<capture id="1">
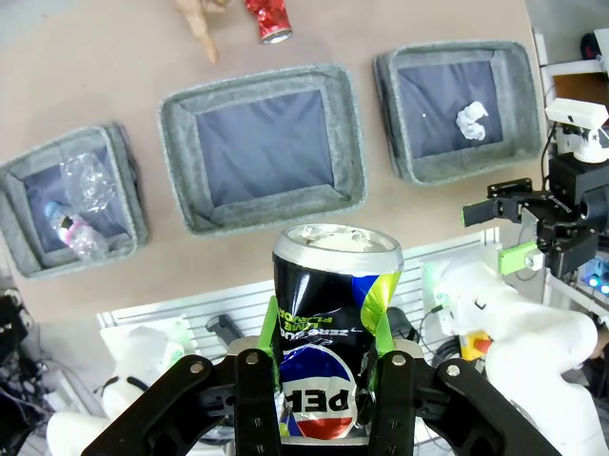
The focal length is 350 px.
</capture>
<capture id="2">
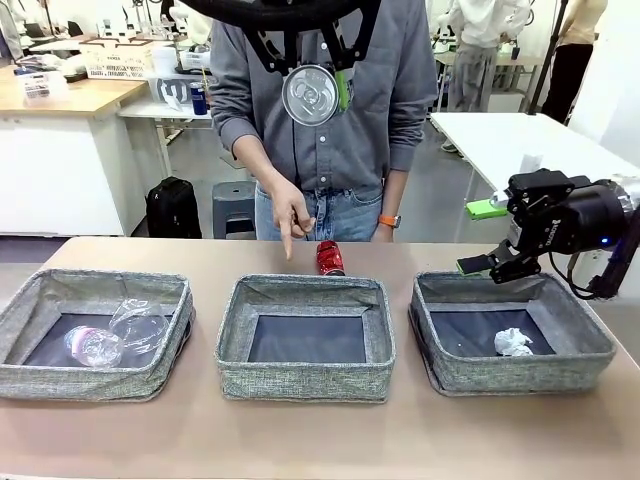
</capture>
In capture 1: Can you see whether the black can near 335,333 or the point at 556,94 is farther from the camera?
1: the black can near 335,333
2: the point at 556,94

2: the point at 556,94

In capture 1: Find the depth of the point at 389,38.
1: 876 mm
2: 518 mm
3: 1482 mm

2: 518 mm

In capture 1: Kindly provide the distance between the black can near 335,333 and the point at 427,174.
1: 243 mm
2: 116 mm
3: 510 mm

3: 510 mm

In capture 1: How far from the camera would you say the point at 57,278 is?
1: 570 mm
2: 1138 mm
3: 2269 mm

1: 570 mm

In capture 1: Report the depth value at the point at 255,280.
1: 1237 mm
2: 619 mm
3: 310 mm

2: 619 mm

